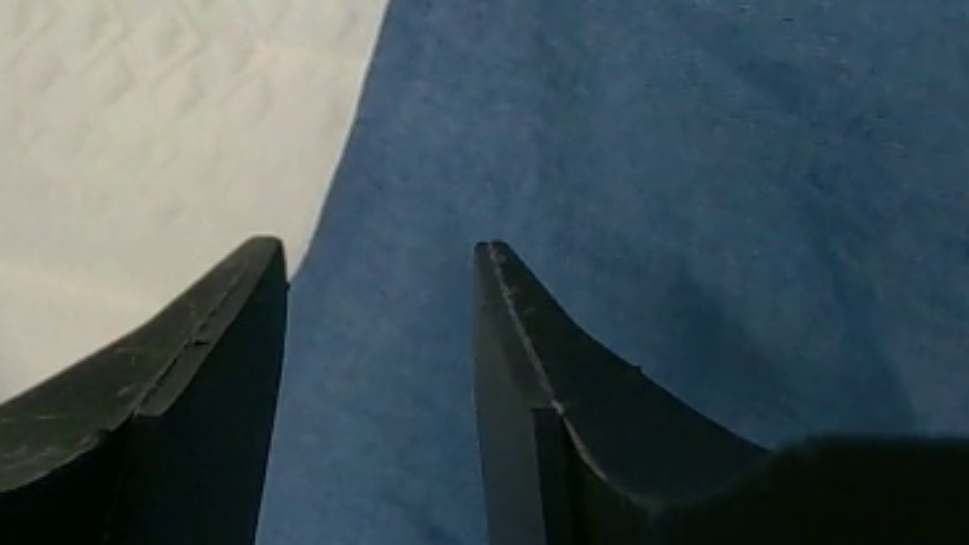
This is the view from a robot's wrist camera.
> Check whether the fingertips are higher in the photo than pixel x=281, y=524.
Yes.
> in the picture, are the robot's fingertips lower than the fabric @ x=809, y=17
Yes.
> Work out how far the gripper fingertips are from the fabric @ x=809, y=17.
10 cm.
